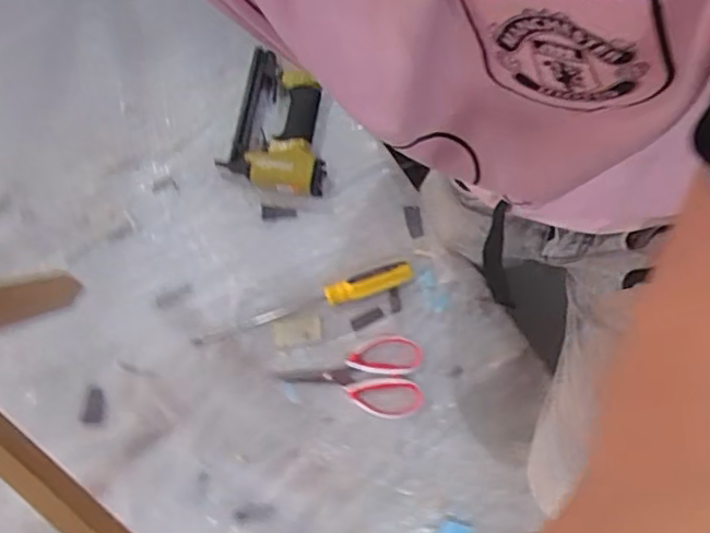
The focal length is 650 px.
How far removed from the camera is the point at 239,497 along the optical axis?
768 millimetres

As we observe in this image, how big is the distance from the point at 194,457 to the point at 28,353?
247 mm

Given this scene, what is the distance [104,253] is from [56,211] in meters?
0.089

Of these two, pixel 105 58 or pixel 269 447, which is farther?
pixel 105 58

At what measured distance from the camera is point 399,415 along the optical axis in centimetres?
79.6

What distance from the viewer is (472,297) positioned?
2.726 feet

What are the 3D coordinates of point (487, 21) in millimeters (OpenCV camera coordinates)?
(47, -86, 227)

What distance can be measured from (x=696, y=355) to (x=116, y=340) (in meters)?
0.736

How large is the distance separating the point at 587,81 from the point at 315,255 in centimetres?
62.8

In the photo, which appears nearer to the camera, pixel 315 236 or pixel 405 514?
pixel 405 514

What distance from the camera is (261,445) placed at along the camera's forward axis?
0.786m

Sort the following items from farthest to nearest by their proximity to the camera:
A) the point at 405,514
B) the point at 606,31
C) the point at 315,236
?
the point at 315,236
the point at 405,514
the point at 606,31

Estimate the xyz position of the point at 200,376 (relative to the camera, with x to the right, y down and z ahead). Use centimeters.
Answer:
(-19.0, 13.5, 79.3)

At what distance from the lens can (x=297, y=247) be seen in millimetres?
840

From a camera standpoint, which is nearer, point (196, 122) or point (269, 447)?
point (269, 447)

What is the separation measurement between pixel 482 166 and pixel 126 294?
621mm

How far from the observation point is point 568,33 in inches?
8.20

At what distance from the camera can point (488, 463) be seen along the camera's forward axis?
0.777 meters

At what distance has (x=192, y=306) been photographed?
820mm

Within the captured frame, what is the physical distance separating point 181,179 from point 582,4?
2.404ft

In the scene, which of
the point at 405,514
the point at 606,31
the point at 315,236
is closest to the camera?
the point at 606,31

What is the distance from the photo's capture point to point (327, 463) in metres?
0.783

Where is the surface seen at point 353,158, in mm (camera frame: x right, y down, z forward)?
(-2, -146, 878)
